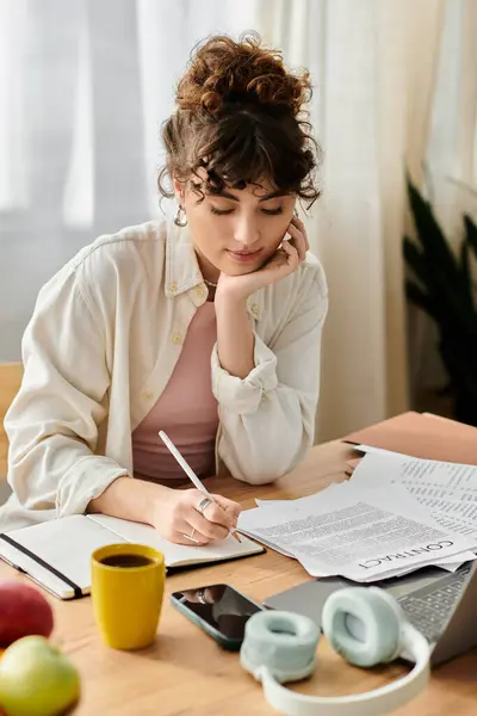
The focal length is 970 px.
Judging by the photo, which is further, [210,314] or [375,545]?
[210,314]

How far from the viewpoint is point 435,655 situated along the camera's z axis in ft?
3.00

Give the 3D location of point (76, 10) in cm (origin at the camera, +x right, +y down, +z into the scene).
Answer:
(-32, -70, 195)

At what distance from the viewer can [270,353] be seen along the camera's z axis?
1.49 m

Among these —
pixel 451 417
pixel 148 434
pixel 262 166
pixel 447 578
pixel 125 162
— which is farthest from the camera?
pixel 451 417

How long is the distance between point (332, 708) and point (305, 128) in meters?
0.97

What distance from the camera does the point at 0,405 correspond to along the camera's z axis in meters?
1.58

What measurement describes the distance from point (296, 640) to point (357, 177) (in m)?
1.82

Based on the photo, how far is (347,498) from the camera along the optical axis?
53.2 inches

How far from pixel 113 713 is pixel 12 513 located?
72 centimetres

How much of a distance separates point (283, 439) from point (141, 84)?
3.14ft

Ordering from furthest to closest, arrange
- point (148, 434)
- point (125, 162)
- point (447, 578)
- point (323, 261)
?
1. point (323, 261)
2. point (125, 162)
3. point (148, 434)
4. point (447, 578)

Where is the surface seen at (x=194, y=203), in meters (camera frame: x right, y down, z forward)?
(-0.06, -0.22, 1.38)

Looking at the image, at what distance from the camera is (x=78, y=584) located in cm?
104

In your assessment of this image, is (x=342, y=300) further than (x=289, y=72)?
Yes

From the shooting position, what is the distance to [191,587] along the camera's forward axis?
41.9 inches

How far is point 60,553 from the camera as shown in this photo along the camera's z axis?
1.12 m

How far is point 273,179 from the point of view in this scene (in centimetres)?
133

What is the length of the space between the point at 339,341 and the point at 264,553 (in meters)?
1.47

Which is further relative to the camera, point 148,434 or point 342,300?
point 342,300

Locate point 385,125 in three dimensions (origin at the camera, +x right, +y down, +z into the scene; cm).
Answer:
(39, -62, 261)

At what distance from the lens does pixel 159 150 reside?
212 centimetres

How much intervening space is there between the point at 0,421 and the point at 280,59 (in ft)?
2.37
